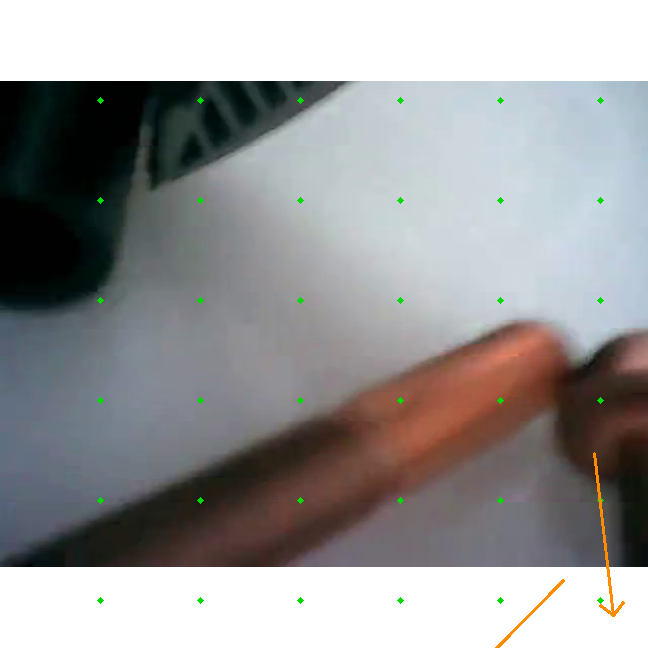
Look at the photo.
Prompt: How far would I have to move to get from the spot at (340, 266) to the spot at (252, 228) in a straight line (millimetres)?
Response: 24

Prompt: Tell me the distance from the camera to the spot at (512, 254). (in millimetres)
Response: 120

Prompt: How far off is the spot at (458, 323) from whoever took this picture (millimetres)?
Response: 129

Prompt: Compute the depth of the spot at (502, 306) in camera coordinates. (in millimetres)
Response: 127

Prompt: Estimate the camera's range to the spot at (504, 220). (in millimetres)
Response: 116

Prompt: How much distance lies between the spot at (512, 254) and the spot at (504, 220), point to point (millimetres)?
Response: 10

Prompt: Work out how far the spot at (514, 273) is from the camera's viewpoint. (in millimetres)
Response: 123

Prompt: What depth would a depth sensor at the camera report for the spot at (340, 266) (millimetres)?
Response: 119

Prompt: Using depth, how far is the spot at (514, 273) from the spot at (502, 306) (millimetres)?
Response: 10

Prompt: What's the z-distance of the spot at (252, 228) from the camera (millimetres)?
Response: 110

